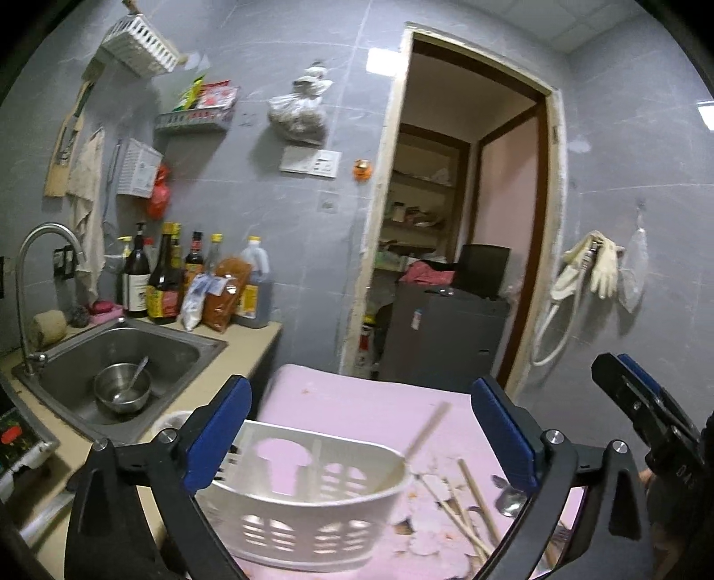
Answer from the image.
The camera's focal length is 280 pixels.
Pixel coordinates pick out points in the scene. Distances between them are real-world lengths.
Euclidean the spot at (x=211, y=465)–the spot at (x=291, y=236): 30.6 inches
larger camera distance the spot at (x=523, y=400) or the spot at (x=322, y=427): the spot at (x=523, y=400)
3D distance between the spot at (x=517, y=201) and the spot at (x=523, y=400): 43.1 inches
